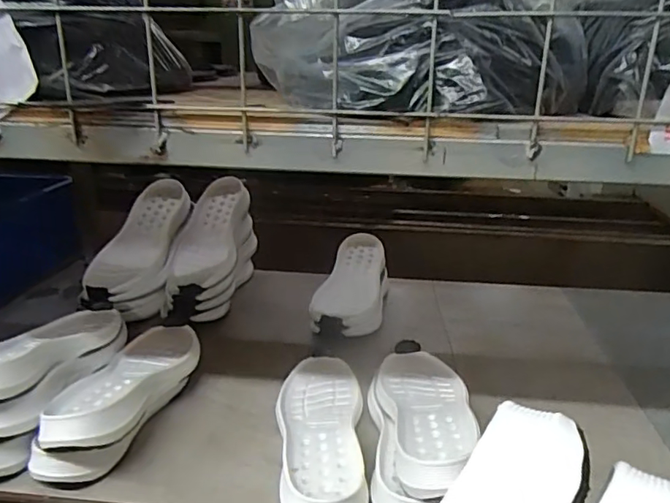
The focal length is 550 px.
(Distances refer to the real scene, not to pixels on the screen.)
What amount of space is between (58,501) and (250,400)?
247mm

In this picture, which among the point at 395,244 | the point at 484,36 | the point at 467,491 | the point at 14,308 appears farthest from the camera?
the point at 395,244

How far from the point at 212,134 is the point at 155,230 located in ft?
2.234

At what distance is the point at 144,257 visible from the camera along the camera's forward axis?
100.0 centimetres

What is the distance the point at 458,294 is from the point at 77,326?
0.673 meters

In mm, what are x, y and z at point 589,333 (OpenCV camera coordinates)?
(455, 147, 987)

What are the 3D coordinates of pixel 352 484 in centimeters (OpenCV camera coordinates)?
(1.7, 23.3, 55.3)

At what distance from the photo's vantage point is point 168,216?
1072 mm

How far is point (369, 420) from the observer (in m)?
0.696

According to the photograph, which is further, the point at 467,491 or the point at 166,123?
the point at 166,123

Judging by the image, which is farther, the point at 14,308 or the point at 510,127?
the point at 14,308

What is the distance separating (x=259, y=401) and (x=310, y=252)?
3.861 ft

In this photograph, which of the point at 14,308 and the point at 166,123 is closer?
the point at 166,123

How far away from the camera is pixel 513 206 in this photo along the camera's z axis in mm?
2181

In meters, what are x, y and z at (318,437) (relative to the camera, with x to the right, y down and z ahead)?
(-0.019, 0.214, 0.635)

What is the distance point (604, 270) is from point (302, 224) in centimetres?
102.0

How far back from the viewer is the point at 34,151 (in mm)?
446

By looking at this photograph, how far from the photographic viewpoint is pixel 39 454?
574 millimetres

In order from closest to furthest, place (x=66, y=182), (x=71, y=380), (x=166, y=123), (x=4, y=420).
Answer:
(x=166, y=123), (x=4, y=420), (x=71, y=380), (x=66, y=182)

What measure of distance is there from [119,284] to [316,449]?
0.468 meters

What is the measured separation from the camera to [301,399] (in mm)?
713

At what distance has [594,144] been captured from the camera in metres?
0.395

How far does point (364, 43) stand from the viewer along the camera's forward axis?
405 mm
